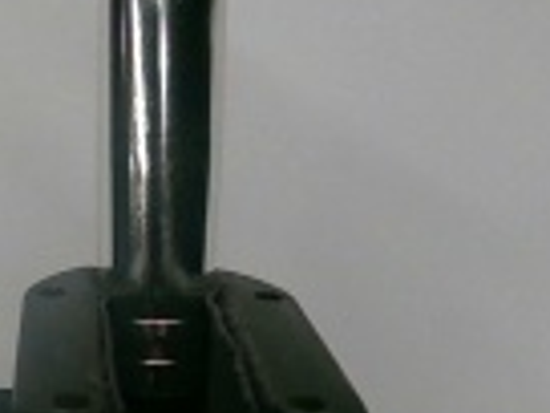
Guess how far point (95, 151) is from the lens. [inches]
Point (95, 151) sits about 7.7 inches away.

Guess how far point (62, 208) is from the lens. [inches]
Point (62, 208) sits about 7.4 inches away.

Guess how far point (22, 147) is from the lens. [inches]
Point (22, 147) sits about 7.6 inches away.

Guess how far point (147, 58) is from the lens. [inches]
Point (147, 58) sits about 3.1 inches away.

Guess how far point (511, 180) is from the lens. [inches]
Point (511, 180) sits about 8.5 inches away.

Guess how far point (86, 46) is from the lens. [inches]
Point (86, 46) sits about 8.3 inches away.

